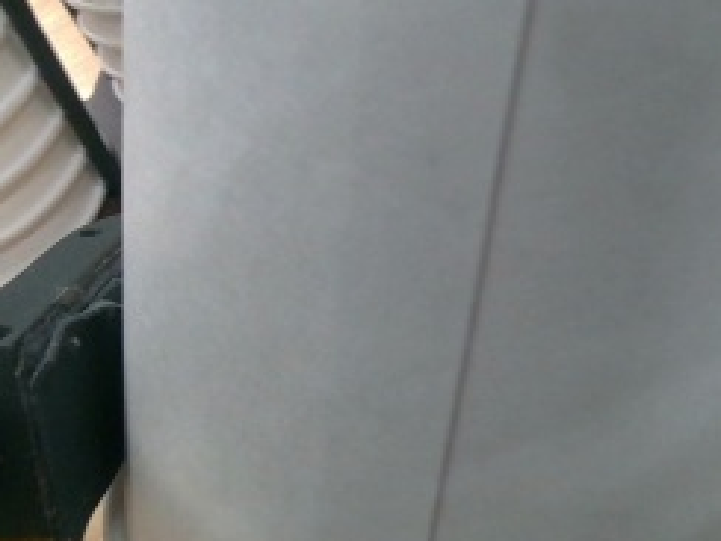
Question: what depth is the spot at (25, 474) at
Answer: 7.0 cm

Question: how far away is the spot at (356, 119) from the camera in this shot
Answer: 4.5 cm

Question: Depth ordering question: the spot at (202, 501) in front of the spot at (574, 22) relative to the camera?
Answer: no

